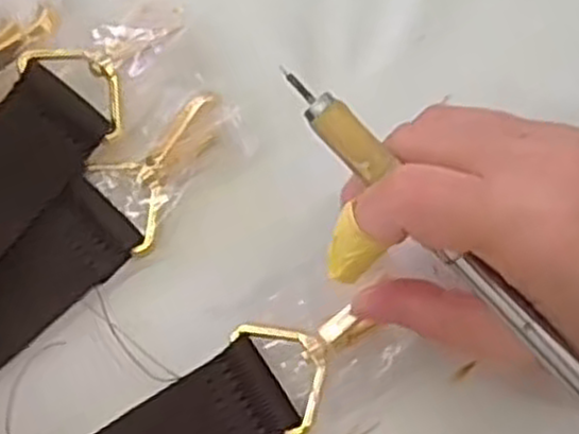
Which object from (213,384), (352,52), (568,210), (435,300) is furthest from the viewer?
(352,52)

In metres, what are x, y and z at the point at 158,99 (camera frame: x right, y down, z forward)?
(-0.049, -0.044, 0.310)

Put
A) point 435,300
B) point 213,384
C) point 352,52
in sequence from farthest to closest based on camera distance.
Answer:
point 352,52, point 213,384, point 435,300

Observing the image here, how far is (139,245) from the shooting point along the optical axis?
296mm

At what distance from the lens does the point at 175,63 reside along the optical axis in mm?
314

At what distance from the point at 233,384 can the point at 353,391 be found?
0.132 feet

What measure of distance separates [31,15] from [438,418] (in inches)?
7.83

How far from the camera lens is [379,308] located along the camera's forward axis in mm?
258

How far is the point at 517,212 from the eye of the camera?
8.59 inches

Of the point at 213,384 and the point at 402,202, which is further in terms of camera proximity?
the point at 213,384

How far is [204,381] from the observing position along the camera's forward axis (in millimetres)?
278

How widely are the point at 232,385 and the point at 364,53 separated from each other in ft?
0.472

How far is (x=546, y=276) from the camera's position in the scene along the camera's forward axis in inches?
8.82

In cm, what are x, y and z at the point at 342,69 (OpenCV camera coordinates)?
(2.1, -5.9, 33.1)

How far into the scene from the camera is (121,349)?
28.8 cm

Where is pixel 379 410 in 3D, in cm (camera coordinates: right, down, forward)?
(3.0, 6.5, 27.8)

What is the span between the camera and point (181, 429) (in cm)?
27.6

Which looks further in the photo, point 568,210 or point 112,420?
point 112,420

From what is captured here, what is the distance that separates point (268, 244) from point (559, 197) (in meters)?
0.120

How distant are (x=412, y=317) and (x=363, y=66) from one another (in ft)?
0.390

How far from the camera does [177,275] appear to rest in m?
0.308

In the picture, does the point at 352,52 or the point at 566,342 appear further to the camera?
the point at 352,52

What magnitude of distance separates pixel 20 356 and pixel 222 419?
2.92 inches
